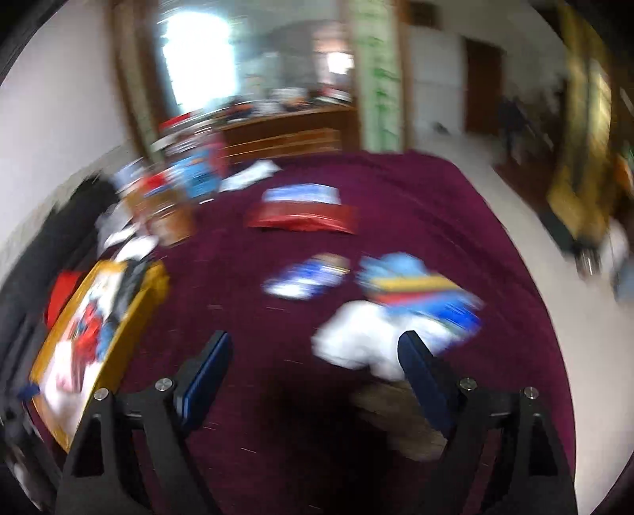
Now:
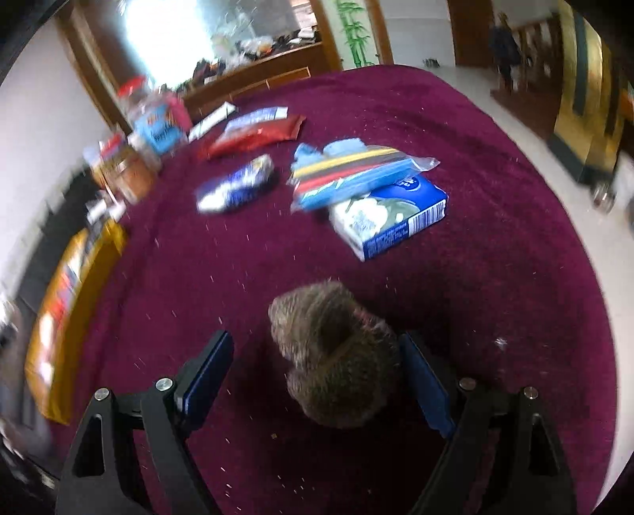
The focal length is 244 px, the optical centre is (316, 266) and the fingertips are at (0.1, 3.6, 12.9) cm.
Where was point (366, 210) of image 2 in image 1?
[425, 324]
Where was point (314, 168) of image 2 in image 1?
[391, 286]
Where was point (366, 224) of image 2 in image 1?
[426, 336]
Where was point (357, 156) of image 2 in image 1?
[424, 284]
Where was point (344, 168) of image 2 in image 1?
[417, 294]
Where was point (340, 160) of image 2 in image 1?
[412, 285]
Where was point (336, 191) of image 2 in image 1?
[408, 308]
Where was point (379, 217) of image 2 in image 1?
[434, 332]
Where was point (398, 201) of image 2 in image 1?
[446, 320]
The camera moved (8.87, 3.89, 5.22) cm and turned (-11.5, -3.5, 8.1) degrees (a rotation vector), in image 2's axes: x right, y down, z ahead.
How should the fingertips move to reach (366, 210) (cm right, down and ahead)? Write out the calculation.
Same point in image 1: (425, 324)
Lens distortion: too large to triangulate
Depth by eye ≈ 14.6 cm
Right of the camera = (x − centre x) × depth / focal length = (366 − 316) × 14.6 / 244 = 3.0 cm
Down from the camera = (y − centre y) × depth / focal length = (210 − 266) × 14.6 / 244 = -3.4 cm
Offset = (right, down, depth) − fingertips = (3.0, -3.4, 14.6) − (0.1, 3.6, 12.9) = (2.9, -7.0, 1.7) cm
Between the fingers? no
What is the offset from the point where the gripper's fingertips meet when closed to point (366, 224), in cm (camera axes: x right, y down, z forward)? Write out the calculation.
Same point in image 1: (426, 336)
Lens distortion: too large to triangulate
Depth by eye ≈ 14.2 cm
Right of the camera = (x − centre x) × depth / focal length = (366 − 316) × 14.2 / 244 = 2.9 cm
Down from the camera = (y − centre y) × depth / focal length = (224 − 266) × 14.2 / 244 = -2.4 cm
Offset = (right, down, depth) − fingertips = (2.9, -2.4, 14.2) − (0.1, 3.6, 12.9) = (2.8, -6.0, 1.3) cm
Between the fingers? no
